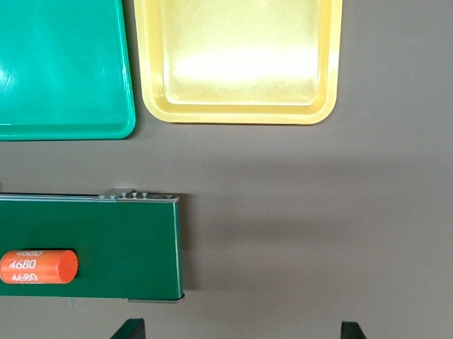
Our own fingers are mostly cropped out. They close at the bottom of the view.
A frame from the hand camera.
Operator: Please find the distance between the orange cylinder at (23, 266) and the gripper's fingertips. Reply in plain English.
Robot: Close to 41.6 cm.
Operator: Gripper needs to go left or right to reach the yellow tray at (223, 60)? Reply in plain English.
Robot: I'd say left.
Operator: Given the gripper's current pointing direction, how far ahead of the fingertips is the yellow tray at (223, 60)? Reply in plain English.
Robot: 32.8 cm in the pointing direction.
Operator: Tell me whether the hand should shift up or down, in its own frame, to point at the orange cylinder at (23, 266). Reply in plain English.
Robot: Move the gripper down.
